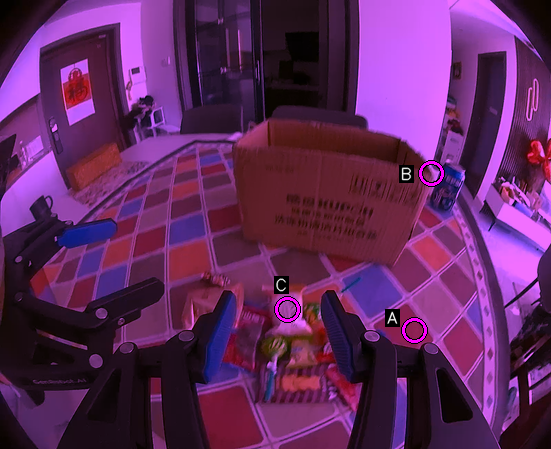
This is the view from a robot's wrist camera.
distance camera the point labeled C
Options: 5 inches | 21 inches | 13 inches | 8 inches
8 inches
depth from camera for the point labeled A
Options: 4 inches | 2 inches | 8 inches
8 inches
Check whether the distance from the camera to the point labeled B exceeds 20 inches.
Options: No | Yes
No
